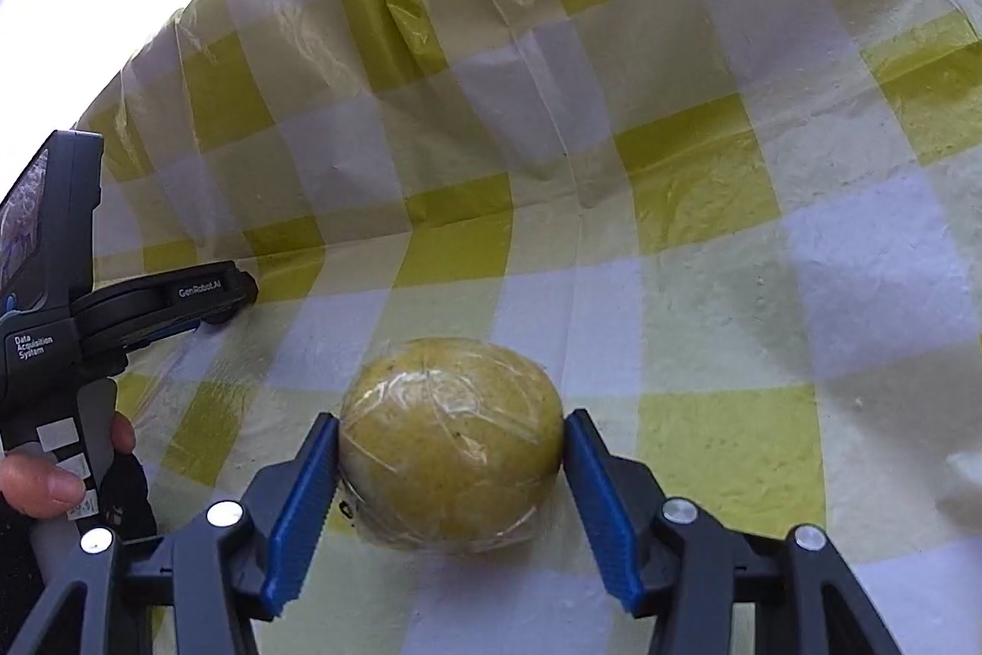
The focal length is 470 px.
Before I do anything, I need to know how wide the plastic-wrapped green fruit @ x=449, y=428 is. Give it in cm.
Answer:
The plastic-wrapped green fruit @ x=449, y=428: about 5.3 cm.
